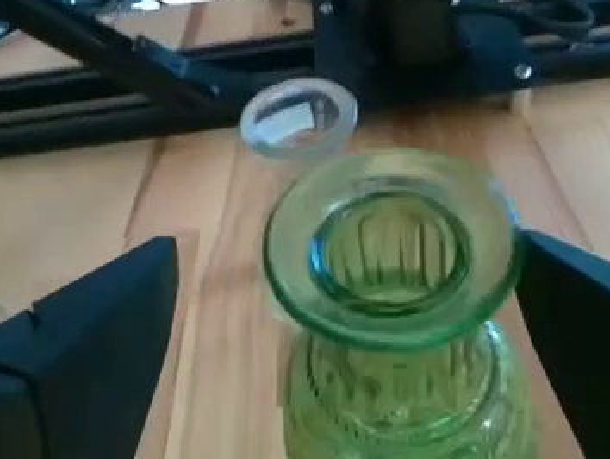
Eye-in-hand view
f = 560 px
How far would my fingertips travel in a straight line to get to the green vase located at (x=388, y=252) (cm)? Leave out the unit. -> 0.9
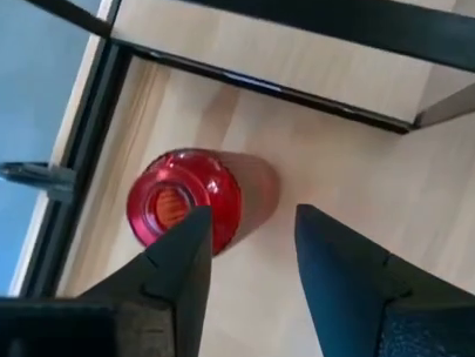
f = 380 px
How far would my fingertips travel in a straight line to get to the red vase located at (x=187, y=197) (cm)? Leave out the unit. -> 5.0
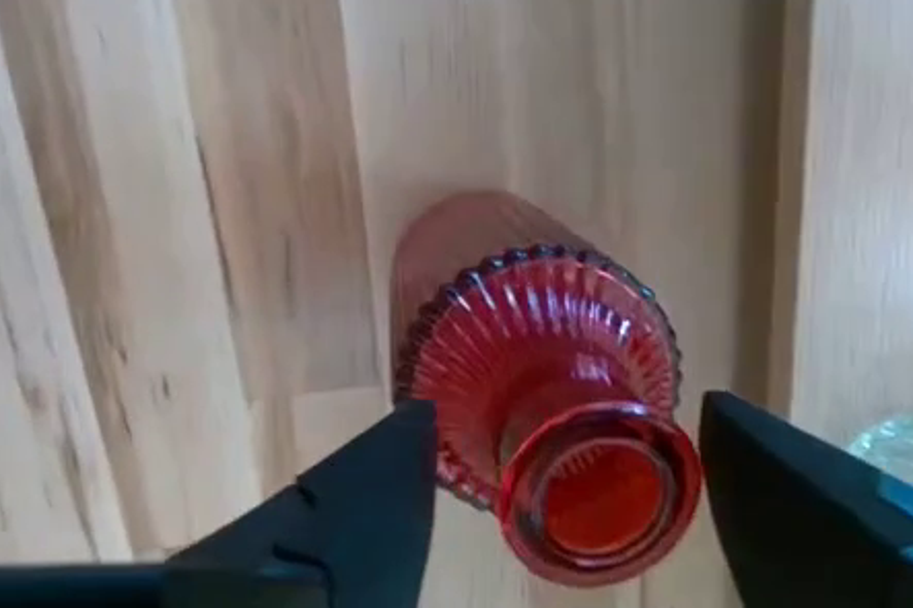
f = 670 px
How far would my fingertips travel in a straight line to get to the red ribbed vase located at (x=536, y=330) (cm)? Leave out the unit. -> 1.7
